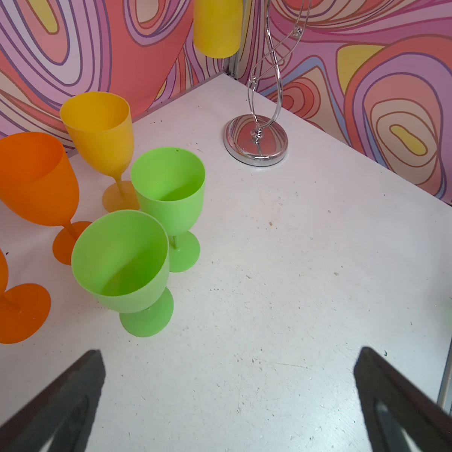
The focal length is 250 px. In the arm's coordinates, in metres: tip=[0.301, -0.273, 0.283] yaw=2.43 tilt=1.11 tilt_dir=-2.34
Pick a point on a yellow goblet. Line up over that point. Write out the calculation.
Yellow goblet: pixel (95, 115)
Where the gripper would land: (199, 407)
Offset right in the image ≈ -0.167 m
Offset up in the image ≈ 0.315 m
Image right, in the arm's axes = (cos(yaw), sin(yaw)) = (cos(2.43), sin(2.43)) = (-0.757, 0.653)
Image up, in the arm's axes = (-sin(yaw), cos(yaw)) = (-0.653, -0.757)
Move = offset right × image right + offset up × image up = -0.167 × (-0.757, 0.653) + 0.315 × (-0.653, -0.757) = (-0.079, -0.348) m
Target = tip + move = (0.301, -0.273) + (-0.079, -0.348) = (0.222, -0.621) m
Length of the move = √((-0.079)² + (-0.348)²) = 0.357 m
Lined up already (within 0.02 m)? 0.357 ≥ 0.02, so no
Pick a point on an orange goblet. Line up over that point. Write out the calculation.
Orange goblet: pixel (23, 167)
Where the gripper would land: (199, 407)
Offset right in the image ≈ -0.230 m
Offset up in the image ≈ 0.222 m
Image right, in the arm's axes = (cos(yaw), sin(yaw)) = (cos(2.43), sin(2.43)) = (-0.757, 0.653)
Image up, in the arm's axes = (-sin(yaw), cos(yaw)) = (-0.653, -0.757)
Move = offset right × image right + offset up × image up = -0.230 × (-0.757, 0.653) + 0.222 × (-0.653, -0.757) = (0.029, -0.318) m
Target = tip + move = (0.301, -0.273) + (0.029, -0.318) = (0.330, -0.591) m
Length of the move = √(0.029² + (-0.318)²) = 0.319 m
Lined up already (within 0.02 m)? 0.319 ≥ 0.02, so no
